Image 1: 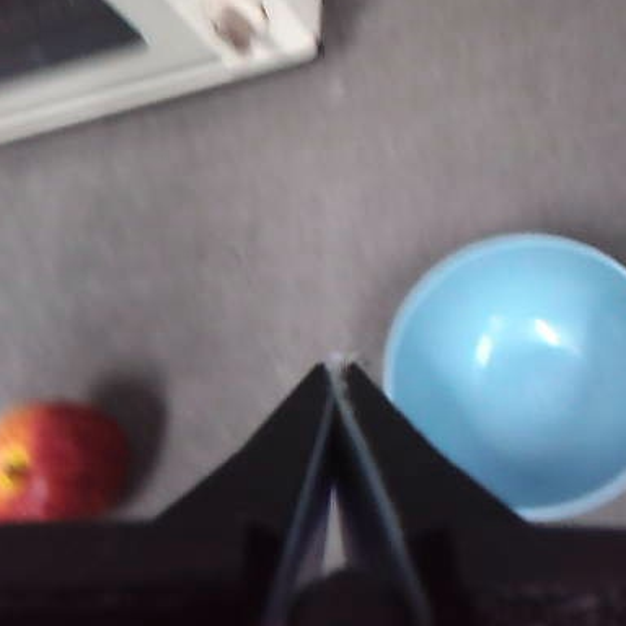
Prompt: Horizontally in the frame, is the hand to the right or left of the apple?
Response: Right

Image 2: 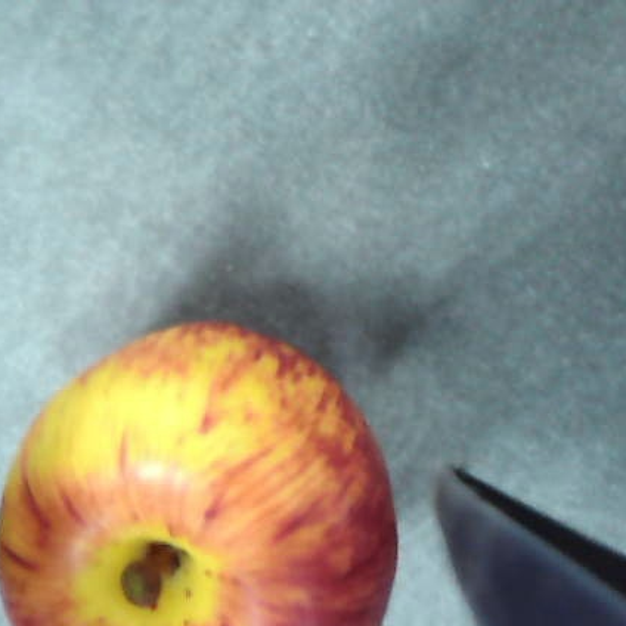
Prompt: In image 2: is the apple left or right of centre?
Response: Left

